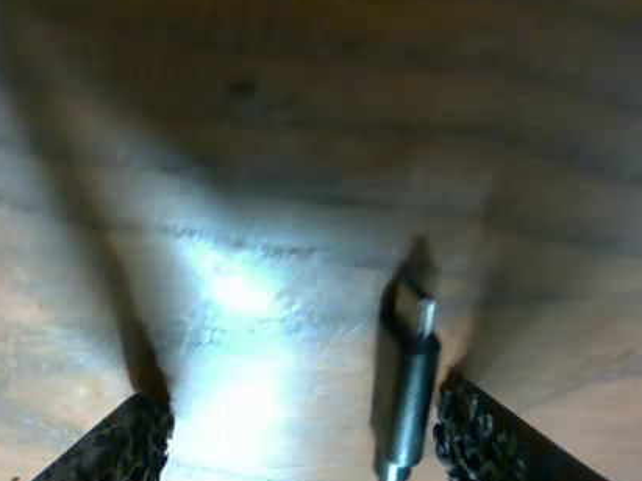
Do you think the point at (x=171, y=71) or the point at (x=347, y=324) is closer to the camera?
the point at (x=171, y=71)
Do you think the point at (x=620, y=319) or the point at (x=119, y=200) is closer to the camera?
the point at (x=119, y=200)
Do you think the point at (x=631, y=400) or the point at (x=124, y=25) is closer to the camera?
the point at (x=124, y=25)
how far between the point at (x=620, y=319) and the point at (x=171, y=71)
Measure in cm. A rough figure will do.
8 centimetres
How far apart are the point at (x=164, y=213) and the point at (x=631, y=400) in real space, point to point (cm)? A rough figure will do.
9 centimetres
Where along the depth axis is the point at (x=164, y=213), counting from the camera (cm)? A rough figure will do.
7 centimetres
